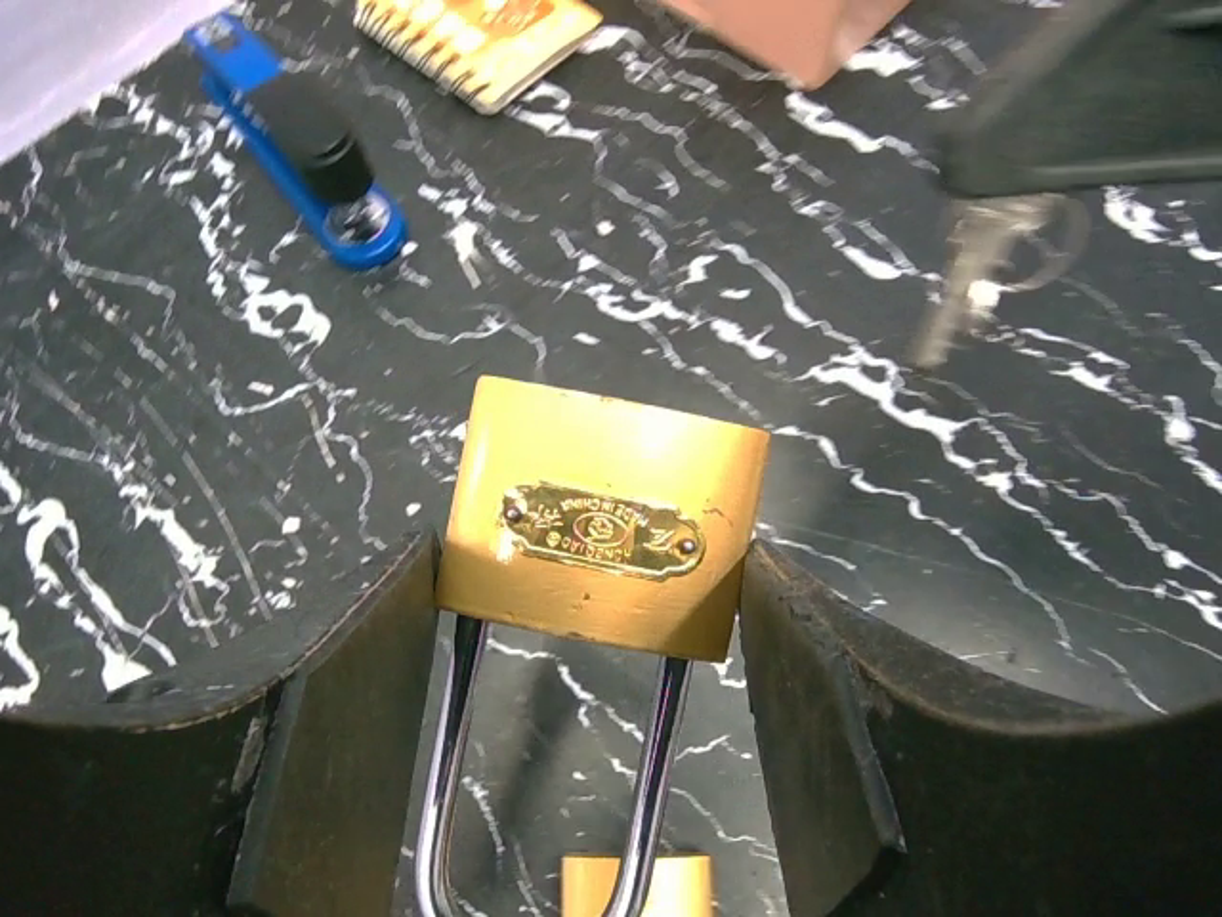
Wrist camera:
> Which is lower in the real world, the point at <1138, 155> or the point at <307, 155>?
The point at <307, 155>.
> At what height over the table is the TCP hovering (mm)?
136mm.
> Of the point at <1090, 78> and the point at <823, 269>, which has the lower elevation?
The point at <823, 269>.
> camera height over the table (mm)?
282mm.
